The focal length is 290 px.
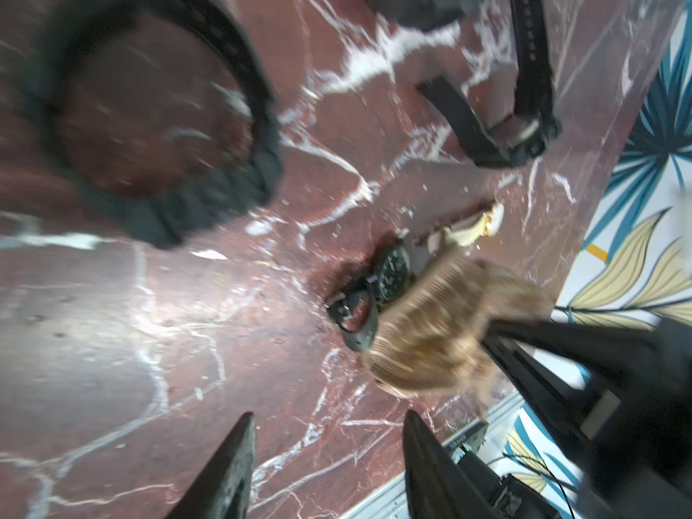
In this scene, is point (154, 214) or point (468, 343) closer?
point (154, 214)

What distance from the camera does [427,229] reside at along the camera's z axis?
0.806 feet

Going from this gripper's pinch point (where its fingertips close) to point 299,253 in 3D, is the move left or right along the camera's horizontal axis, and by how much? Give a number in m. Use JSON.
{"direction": "left", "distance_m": 0.023}

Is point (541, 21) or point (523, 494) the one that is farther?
point (523, 494)

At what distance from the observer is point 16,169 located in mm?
91

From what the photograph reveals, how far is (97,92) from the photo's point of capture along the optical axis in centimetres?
9.7

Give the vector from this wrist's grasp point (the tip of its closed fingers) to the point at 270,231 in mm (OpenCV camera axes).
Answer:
(-36, -65, 62)

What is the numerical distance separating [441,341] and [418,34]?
18.0cm

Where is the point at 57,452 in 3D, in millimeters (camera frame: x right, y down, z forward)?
(-134, 84, 126)

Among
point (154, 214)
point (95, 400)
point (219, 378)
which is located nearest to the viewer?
point (154, 214)

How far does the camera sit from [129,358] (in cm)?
13.3

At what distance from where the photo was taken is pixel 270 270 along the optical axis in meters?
0.17

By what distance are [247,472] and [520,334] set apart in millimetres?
162

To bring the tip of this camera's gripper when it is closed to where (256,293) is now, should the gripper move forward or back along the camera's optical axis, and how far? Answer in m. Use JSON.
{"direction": "forward", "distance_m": 0.069}

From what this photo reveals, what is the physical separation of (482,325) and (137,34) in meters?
0.21

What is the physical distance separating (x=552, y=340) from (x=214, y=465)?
0.568ft

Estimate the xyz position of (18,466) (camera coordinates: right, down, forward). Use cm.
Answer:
(-14.4, 8.5, 11.8)

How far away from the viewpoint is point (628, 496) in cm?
13.2

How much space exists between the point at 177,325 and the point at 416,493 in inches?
4.91

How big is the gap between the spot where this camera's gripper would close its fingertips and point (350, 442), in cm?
22.2

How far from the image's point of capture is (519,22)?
212 mm

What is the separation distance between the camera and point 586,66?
0.32 m

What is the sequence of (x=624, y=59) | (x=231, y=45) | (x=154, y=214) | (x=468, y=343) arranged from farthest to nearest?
(x=624, y=59), (x=468, y=343), (x=231, y=45), (x=154, y=214)

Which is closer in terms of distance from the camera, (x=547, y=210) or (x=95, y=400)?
(x=95, y=400)

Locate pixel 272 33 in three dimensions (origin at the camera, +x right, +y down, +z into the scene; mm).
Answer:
(-33, -93, 126)

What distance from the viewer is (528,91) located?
8.97 inches

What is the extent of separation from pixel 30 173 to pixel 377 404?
292mm
